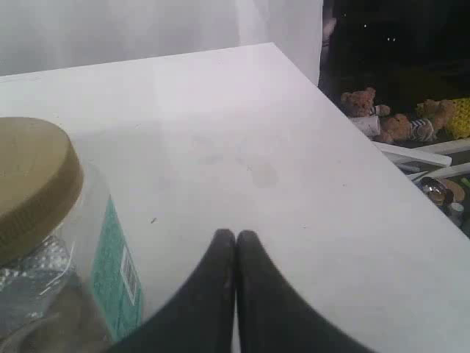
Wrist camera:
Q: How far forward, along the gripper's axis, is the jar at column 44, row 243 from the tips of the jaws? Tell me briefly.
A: About 35 millimetres, forward only.
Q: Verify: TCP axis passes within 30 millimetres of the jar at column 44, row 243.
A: no
